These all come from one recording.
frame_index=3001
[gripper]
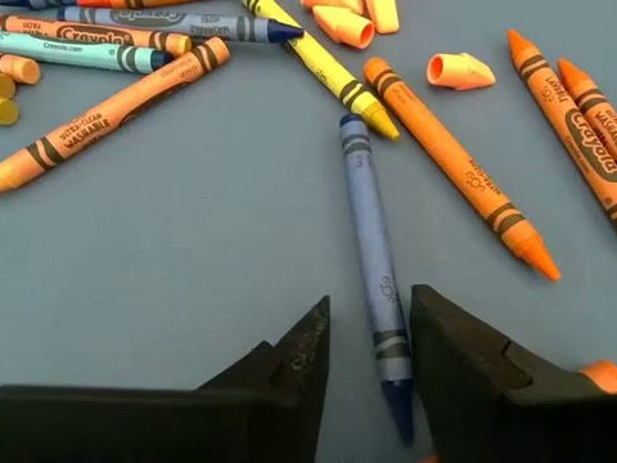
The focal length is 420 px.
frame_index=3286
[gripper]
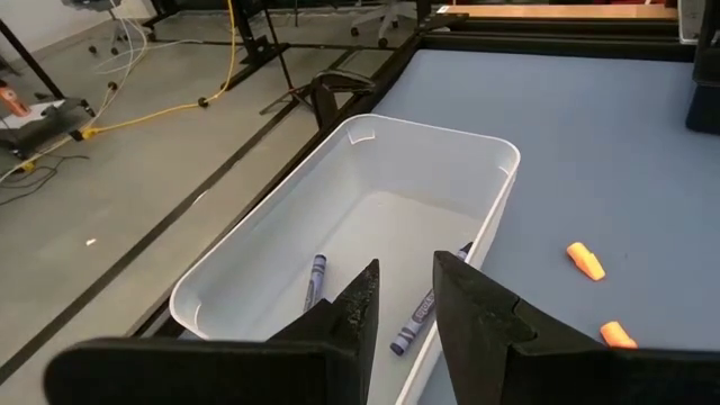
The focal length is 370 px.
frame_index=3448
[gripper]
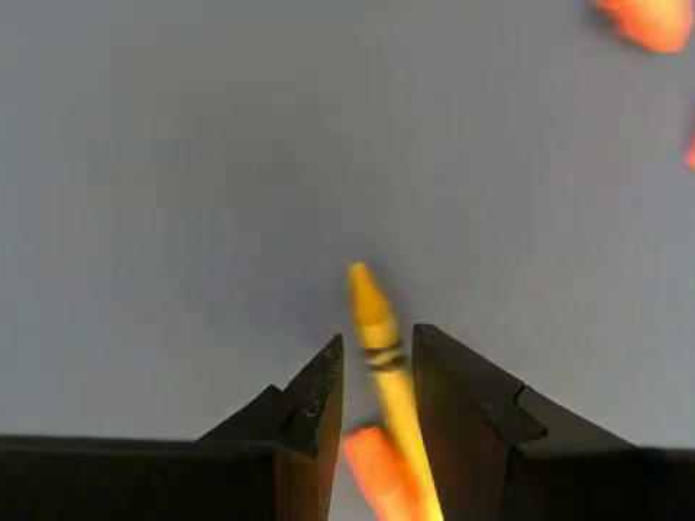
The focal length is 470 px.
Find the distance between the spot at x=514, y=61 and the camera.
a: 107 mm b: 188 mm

a

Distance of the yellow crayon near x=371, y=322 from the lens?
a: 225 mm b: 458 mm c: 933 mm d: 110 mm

d

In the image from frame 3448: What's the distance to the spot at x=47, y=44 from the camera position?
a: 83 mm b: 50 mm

a

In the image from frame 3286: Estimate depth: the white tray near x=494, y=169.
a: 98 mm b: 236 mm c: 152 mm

b

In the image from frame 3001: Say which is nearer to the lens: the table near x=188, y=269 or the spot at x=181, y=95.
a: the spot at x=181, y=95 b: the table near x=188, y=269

b

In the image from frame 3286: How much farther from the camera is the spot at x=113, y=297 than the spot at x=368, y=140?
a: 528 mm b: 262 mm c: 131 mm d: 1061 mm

d

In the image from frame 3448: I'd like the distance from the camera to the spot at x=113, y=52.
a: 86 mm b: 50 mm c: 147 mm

a

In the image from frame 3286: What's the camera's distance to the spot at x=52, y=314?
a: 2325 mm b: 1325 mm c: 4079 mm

b

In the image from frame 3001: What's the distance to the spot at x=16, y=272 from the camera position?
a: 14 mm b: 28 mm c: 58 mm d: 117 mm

d

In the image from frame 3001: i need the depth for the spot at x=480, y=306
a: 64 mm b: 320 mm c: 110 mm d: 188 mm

c

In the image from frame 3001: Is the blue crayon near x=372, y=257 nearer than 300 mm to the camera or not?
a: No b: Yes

b

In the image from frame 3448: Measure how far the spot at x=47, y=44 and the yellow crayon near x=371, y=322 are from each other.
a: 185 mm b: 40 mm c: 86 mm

c

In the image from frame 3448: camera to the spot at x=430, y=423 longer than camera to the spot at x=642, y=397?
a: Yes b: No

b

